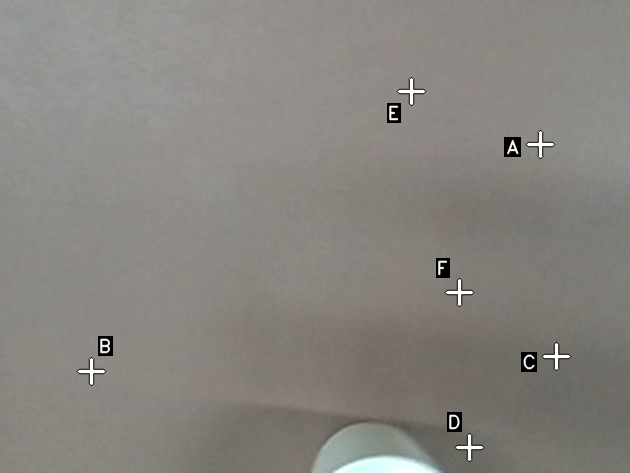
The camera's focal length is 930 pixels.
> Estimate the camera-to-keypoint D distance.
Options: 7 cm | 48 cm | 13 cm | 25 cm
48 cm
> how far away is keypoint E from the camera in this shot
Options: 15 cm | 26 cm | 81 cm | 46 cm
46 cm
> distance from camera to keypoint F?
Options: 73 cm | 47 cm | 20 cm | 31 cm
47 cm
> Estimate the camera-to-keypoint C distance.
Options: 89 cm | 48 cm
48 cm
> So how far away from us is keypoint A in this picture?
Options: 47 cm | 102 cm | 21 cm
47 cm
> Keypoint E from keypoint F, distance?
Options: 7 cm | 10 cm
10 cm
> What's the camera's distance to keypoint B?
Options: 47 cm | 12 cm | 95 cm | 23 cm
47 cm
